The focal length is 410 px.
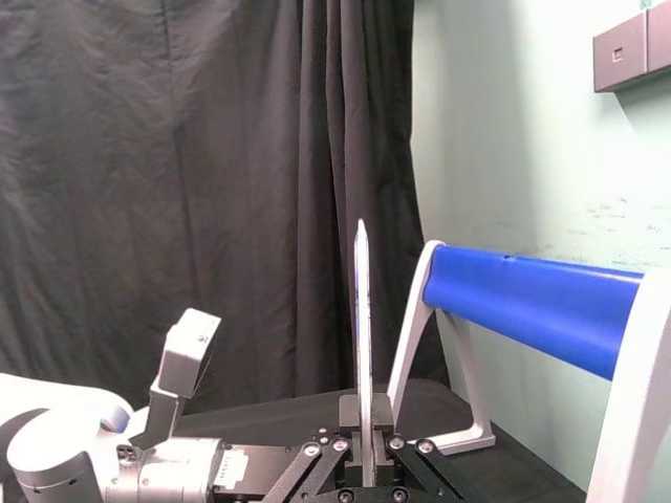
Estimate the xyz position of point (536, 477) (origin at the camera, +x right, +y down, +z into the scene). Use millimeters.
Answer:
(229, 256, 477)

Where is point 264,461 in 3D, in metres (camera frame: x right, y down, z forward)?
(-0.059, 0.162, 0.326)

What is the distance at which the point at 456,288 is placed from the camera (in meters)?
0.43

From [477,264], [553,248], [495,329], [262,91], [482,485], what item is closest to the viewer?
[495,329]

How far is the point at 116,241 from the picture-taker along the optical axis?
121.9cm

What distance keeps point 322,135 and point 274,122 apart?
7.56 inches

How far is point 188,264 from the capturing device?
1197 millimetres

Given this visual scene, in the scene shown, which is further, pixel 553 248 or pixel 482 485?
pixel 553 248

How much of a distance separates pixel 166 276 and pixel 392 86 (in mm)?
822

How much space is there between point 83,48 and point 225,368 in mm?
1016

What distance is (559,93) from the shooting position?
76.1 centimetres

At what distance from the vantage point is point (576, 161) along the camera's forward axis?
0.74 m

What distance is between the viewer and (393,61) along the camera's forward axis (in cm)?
101.5

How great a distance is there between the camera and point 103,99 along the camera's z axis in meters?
1.19

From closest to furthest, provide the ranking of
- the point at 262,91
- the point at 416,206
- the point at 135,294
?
the point at 416,206
the point at 262,91
the point at 135,294

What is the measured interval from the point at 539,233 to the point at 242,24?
0.94 meters

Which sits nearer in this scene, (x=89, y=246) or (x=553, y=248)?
(x=553, y=248)

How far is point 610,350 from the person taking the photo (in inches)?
10.11

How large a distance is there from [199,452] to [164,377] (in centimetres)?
10.1

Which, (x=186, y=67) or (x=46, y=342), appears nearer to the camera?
(x=186, y=67)

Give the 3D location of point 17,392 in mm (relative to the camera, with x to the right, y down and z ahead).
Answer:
(-273, 114, 346)

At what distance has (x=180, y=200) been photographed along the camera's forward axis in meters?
1.18

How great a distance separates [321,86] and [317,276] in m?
0.46
